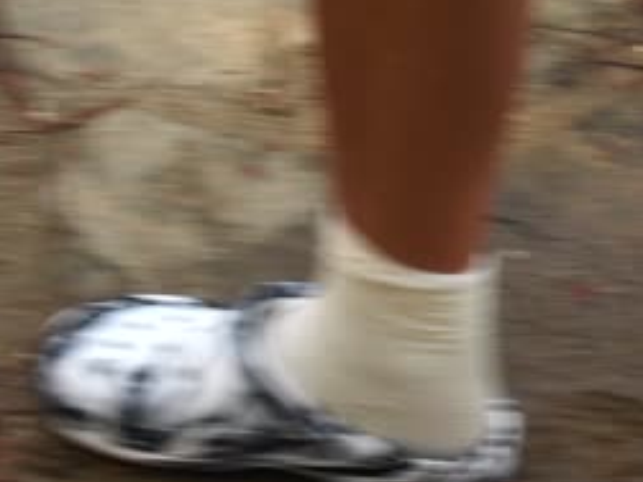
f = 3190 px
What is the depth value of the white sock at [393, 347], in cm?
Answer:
Looks like 168.9 centimeters.
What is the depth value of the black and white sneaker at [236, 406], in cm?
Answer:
Looks like 175.1 centimeters.
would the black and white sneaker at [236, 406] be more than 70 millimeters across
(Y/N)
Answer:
Y
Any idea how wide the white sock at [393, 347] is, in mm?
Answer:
Around 90 millimeters, I'd say.
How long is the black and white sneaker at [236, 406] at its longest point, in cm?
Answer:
It measures roughly 26.9 centimeters.
